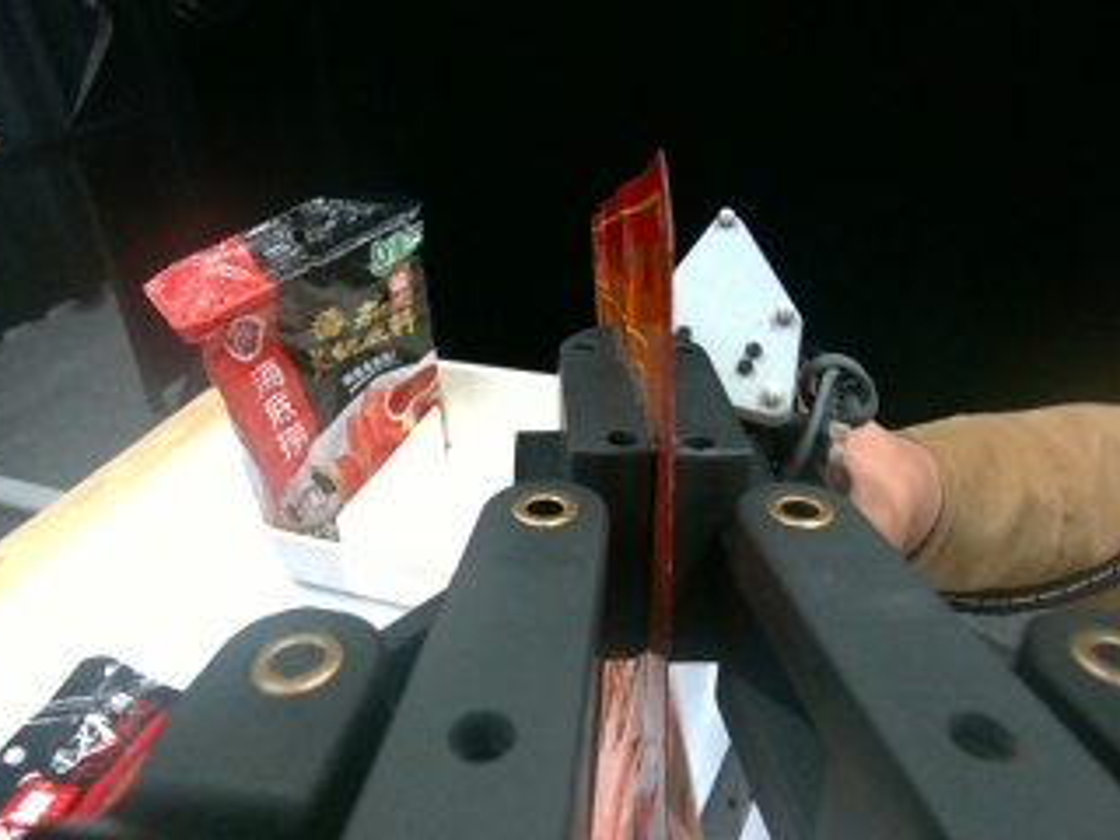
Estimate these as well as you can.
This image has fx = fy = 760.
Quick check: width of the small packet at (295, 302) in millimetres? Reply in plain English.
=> I'd put it at 132 millimetres.
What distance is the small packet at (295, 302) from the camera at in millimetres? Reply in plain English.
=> 394 millimetres from the camera.
